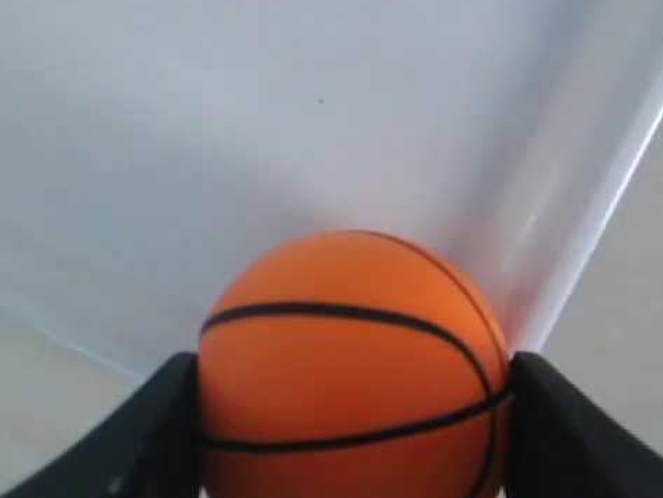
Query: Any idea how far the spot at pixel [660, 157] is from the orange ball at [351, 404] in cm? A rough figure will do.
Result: 8 cm
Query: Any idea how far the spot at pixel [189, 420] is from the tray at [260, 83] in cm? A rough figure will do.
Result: 8 cm
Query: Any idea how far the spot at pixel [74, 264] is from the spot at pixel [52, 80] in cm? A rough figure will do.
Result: 4 cm
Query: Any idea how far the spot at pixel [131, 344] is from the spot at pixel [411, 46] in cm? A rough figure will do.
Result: 10 cm
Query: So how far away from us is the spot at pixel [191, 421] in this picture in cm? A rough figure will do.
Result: 11 cm
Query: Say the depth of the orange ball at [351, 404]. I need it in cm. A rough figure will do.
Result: 10 cm
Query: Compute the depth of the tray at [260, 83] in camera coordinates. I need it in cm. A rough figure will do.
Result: 15 cm
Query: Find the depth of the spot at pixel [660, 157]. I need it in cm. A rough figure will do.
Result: 13 cm
